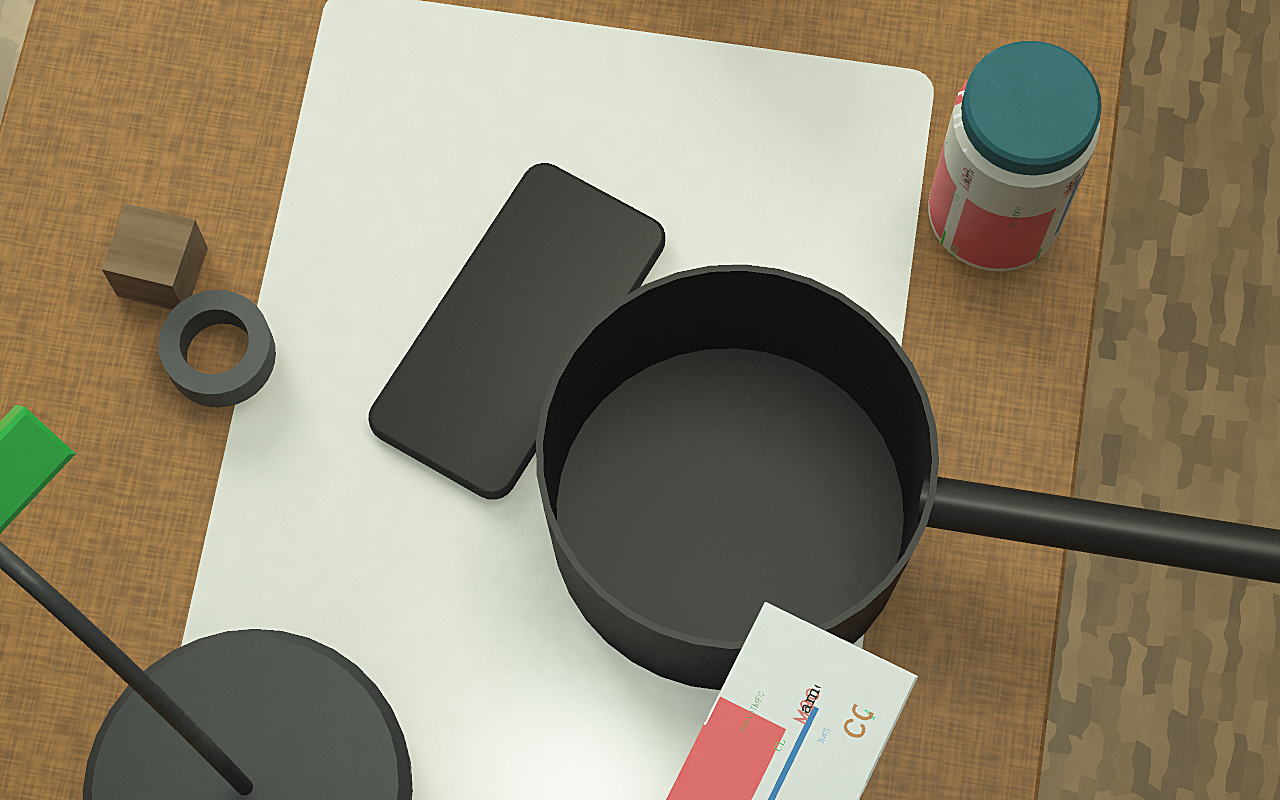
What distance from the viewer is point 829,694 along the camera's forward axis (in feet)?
2.763

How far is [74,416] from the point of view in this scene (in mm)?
1111

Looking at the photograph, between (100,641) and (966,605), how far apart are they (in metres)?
0.416

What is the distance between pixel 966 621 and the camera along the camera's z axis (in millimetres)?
1079

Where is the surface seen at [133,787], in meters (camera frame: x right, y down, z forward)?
(-0.220, 0.168, 1.036)

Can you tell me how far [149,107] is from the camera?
1162mm

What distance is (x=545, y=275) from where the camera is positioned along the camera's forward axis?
112.3 centimetres

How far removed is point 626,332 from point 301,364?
0.165 meters

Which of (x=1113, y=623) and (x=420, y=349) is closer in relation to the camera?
(x=420, y=349)

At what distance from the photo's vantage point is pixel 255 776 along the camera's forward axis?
3.403 feet

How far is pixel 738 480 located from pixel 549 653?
0.118 meters

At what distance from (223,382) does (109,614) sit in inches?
4.61

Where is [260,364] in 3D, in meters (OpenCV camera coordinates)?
(-0.175, -0.016, 1.098)

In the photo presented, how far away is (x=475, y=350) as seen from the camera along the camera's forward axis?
111.1 cm

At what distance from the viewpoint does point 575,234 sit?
44.48 inches

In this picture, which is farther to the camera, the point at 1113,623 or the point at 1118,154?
the point at 1118,154

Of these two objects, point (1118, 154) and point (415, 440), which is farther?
point (1118, 154)

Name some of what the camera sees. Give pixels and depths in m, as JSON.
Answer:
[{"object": "pot", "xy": [780, 473], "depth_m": 1.096}]
